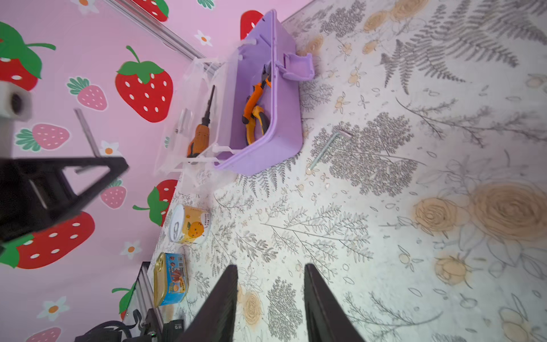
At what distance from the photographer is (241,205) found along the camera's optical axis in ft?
1.190

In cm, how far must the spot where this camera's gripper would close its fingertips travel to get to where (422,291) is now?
14.5

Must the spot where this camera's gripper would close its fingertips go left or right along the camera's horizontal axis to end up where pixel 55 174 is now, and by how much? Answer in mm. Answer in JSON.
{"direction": "left", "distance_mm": 221}

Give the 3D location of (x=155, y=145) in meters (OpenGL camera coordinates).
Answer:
(-0.408, 0.071, -0.681)

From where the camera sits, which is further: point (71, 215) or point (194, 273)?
point (194, 273)

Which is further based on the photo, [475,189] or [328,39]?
[328,39]

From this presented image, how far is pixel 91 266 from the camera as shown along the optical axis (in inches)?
23.13

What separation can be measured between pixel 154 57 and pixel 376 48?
70.7 centimetres

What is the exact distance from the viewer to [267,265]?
0.907ft

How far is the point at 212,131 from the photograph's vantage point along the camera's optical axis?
37.8 cm

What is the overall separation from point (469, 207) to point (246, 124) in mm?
325

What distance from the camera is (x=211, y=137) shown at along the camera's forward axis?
367mm

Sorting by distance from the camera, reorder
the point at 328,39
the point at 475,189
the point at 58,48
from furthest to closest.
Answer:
the point at 58,48, the point at 328,39, the point at 475,189

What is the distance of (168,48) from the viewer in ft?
2.249

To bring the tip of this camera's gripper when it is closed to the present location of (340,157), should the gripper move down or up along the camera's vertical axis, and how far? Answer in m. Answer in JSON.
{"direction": "up", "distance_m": 0.061}

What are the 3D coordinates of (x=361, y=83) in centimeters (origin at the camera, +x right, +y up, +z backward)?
(12.0, 10.2, -25.2)

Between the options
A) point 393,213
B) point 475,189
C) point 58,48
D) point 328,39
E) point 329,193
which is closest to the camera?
point 475,189

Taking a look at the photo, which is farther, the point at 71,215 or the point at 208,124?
the point at 208,124

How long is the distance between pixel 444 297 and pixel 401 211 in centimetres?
6.4

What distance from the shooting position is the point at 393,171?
0.642 ft

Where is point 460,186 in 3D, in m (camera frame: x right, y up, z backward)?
(0.156, -0.015, -0.157)

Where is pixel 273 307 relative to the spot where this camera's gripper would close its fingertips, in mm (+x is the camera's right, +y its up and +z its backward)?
(5, -121, -155)

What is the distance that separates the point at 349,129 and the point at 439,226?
0.132m

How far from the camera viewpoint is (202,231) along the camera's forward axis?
411mm

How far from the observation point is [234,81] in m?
0.362

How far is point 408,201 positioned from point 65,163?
338 mm

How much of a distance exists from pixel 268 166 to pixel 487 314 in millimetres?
265
